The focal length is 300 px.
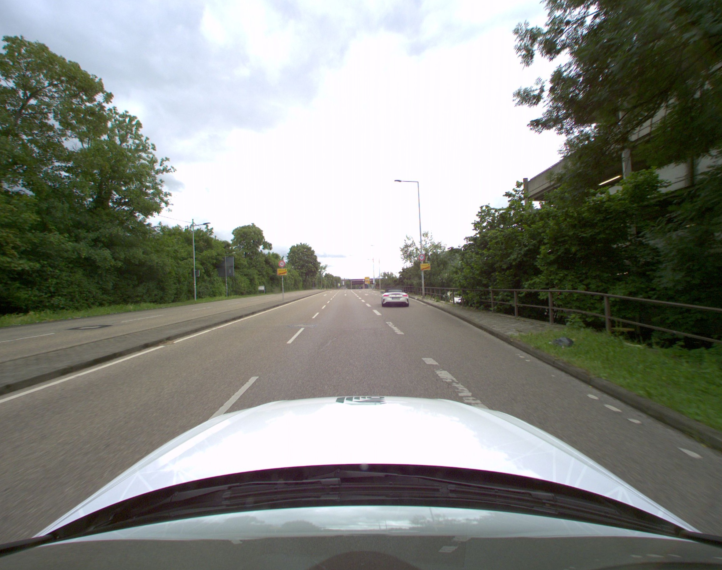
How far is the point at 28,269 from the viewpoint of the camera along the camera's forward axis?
1297 centimetres

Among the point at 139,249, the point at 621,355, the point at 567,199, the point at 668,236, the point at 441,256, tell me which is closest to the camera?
the point at 621,355

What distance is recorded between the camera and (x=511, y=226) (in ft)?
44.5

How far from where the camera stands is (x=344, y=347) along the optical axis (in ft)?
23.7

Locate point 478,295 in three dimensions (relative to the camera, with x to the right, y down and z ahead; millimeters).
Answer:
(5734, 481, 14507)

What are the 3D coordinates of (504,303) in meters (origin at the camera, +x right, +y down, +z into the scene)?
(6.29, 0.79, 13.10)

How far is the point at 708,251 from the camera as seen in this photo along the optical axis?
21.3 ft

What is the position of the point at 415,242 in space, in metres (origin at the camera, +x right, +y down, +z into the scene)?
(6.92, -5.34, 37.62)

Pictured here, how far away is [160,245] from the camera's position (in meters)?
26.9

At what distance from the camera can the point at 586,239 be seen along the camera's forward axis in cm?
1093

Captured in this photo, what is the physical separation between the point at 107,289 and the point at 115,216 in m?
4.60

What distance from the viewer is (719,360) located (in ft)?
17.7

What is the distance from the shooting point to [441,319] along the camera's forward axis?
1286 cm

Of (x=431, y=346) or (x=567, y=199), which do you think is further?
(x=567, y=199)

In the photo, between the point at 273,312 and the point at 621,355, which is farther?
the point at 273,312

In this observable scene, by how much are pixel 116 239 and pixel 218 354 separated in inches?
865

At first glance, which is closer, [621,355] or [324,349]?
[621,355]

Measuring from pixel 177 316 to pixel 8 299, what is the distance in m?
6.97

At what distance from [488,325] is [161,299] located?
24.7 m

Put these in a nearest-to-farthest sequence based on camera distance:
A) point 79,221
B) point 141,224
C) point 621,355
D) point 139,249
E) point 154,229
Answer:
point 621,355 → point 79,221 → point 141,224 → point 139,249 → point 154,229

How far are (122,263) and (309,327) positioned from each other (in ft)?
52.5

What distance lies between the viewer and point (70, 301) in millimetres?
16092

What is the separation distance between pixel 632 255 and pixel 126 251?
2651 centimetres
